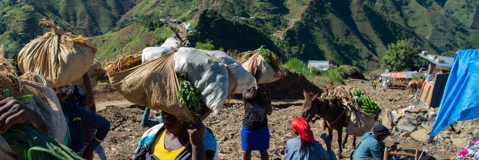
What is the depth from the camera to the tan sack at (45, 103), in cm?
152.9
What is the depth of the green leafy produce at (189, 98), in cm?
196.1
